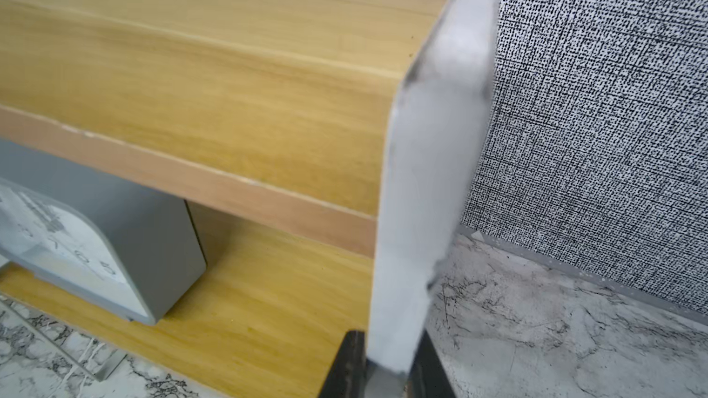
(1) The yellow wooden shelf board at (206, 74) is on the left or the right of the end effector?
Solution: left
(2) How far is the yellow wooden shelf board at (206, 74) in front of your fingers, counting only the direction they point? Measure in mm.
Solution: approximately 44mm
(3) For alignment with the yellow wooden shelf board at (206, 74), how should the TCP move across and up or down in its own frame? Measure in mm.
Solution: 61mm to the left, 68mm up
